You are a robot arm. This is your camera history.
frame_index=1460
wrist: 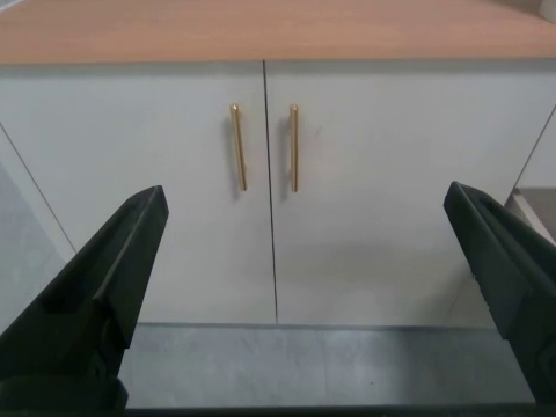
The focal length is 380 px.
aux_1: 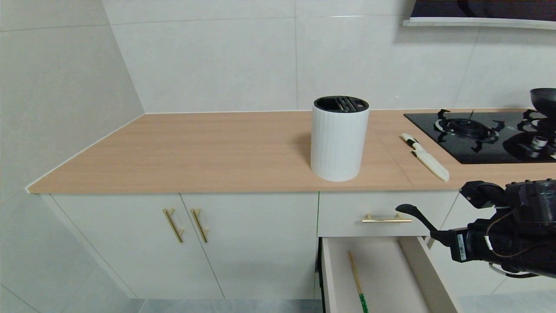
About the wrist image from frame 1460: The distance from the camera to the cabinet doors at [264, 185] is 65.8 cm.
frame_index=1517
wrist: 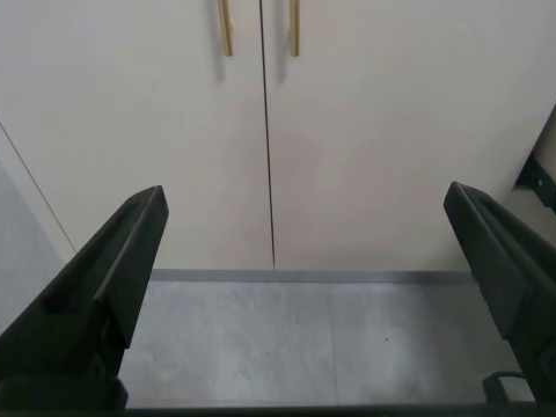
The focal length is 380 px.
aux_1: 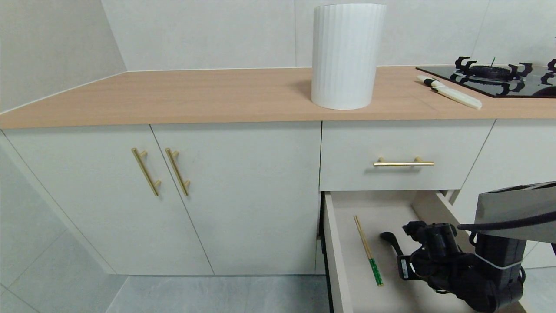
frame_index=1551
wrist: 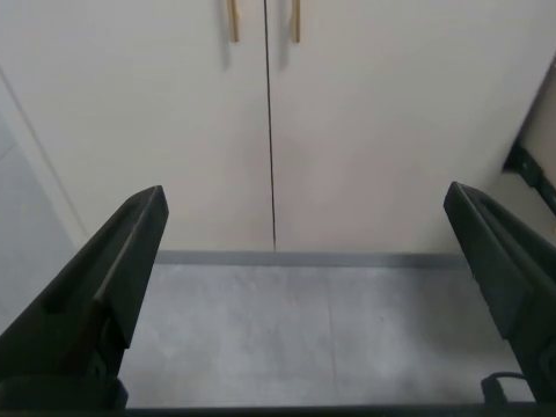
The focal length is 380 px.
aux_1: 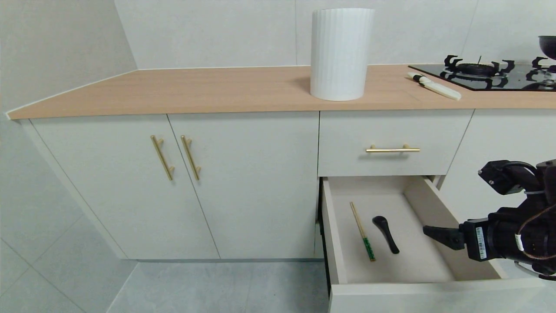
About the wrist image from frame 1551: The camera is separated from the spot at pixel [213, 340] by 83.6 cm.
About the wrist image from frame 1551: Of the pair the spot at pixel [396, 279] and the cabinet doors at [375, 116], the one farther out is the spot at pixel [396, 279].
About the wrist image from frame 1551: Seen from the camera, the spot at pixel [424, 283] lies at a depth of 92.7 cm.
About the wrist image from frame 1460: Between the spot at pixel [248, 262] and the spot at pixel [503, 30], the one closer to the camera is the spot at pixel [503, 30].
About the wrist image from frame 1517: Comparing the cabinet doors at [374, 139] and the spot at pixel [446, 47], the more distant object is the cabinet doors at [374, 139].
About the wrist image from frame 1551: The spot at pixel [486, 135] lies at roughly 64.2 cm from the camera.
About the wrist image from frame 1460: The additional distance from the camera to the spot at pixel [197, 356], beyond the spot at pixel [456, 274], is 22.3 cm.
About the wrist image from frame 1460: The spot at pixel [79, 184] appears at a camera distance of 66.2 cm.
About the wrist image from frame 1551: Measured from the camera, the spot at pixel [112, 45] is 55.4 cm away.
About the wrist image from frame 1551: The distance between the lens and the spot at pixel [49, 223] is 76.4 cm.
